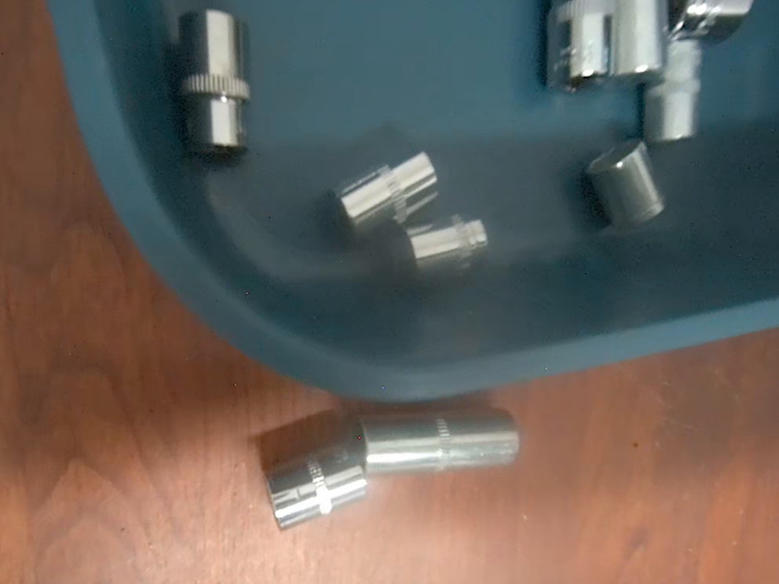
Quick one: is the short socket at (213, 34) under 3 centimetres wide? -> yes
